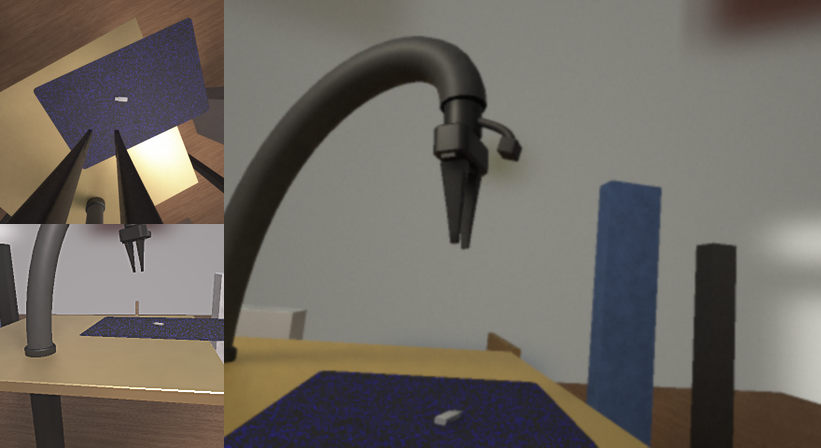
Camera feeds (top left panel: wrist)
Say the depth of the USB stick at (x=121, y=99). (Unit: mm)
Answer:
339 millimetres.
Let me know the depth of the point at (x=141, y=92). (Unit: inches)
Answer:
13.8 inches.
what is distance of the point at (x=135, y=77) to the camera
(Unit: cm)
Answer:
33.7 centimetres.
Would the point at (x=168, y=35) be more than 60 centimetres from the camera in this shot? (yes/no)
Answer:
No.
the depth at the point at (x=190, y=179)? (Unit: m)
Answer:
0.464 metres.
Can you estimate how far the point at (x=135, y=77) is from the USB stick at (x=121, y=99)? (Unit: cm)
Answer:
9.6 centimetres.
